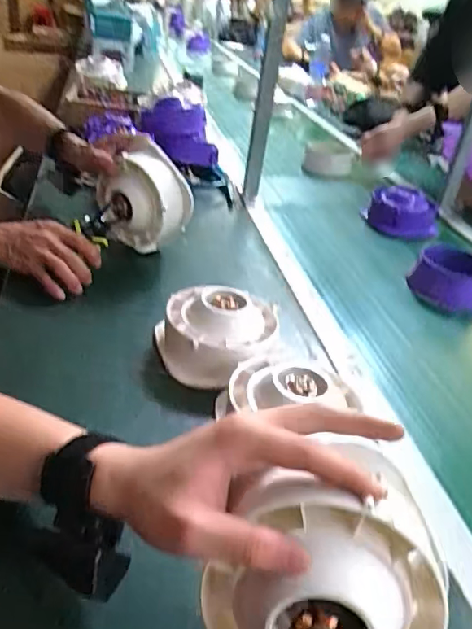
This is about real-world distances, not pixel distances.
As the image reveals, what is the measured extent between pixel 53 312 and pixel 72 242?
0.098 meters

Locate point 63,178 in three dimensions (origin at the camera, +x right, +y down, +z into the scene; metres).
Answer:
(-0.290, -0.228, 0.863)

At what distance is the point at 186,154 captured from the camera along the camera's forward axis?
111.3 cm

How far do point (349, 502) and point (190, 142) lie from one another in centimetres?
97.0

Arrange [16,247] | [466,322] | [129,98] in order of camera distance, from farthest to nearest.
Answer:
[129,98]
[466,322]
[16,247]

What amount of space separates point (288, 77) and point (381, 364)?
188.4 cm

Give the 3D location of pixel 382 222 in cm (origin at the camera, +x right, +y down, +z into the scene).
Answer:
(30.9, -19.5, 111.8)

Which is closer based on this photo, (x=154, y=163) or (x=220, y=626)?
(x=220, y=626)

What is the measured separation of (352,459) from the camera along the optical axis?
29.3 cm

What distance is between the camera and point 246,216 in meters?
0.996

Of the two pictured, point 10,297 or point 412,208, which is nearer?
point 10,297

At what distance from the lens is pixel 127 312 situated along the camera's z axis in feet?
2.169

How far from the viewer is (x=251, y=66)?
270.4 cm

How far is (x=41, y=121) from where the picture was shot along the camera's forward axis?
0.862 meters

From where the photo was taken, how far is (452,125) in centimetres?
124.8

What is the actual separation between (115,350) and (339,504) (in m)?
0.405

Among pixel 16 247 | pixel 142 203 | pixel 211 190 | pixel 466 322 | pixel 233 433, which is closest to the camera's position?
pixel 233 433

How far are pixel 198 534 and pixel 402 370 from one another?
1.587ft

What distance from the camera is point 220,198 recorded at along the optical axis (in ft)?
3.432

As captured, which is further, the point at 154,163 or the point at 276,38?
the point at 276,38

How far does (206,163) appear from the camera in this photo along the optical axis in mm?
1121

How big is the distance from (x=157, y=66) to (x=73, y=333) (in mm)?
2030

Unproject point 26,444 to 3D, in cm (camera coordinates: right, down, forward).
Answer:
(-13.9, 8.6, 33.2)
